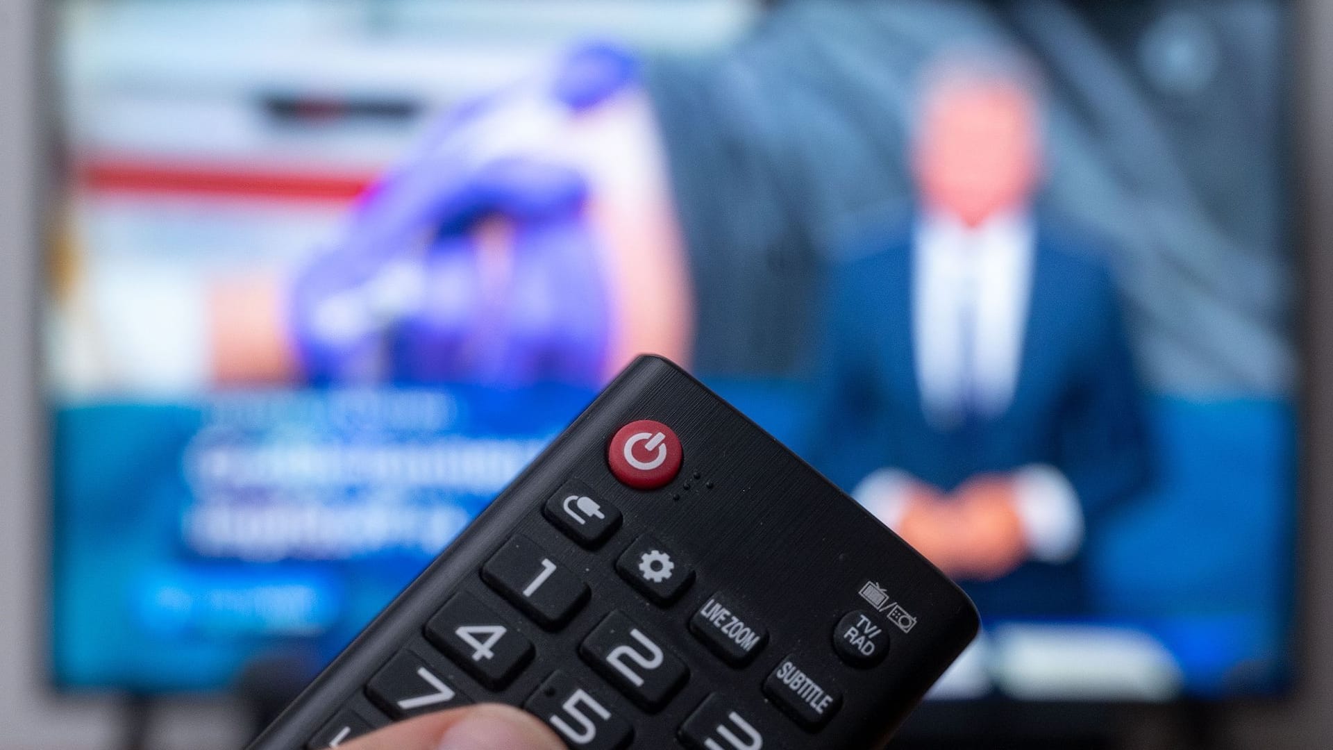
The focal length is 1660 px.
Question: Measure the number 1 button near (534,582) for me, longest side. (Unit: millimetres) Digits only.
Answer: 11

